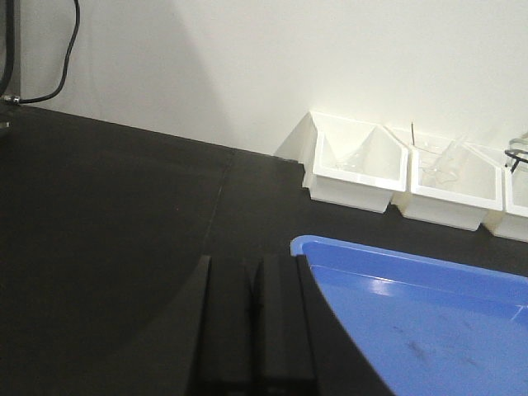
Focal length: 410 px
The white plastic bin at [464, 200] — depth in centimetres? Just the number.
67.3
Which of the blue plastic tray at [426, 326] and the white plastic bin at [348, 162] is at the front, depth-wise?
blue plastic tray
